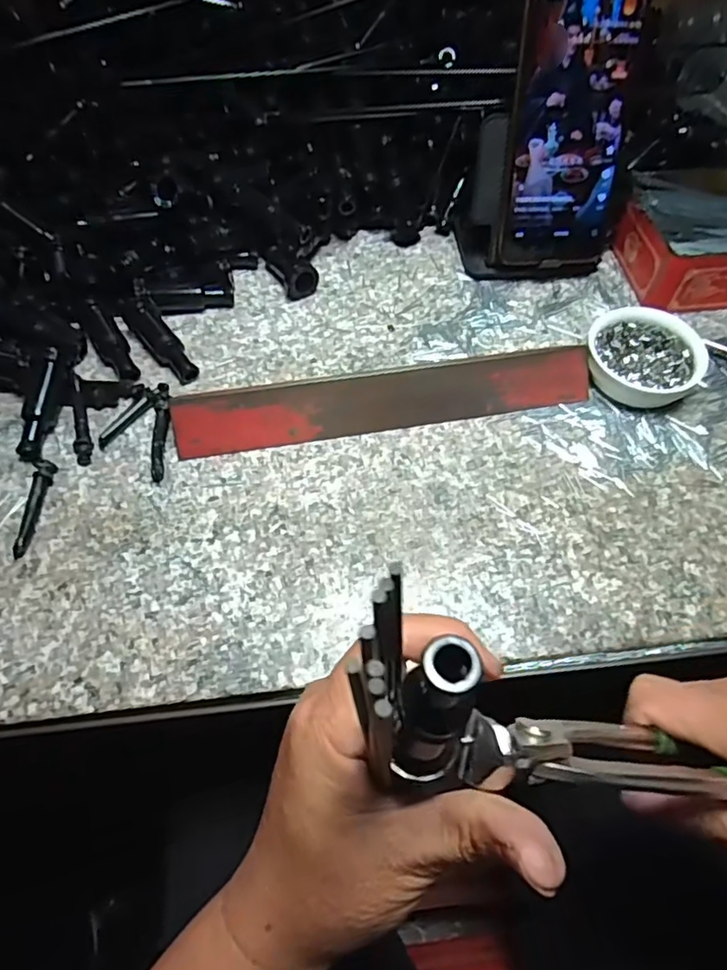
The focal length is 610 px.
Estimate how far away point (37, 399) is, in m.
0.357
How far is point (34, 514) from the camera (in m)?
0.337
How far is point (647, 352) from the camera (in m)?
0.380
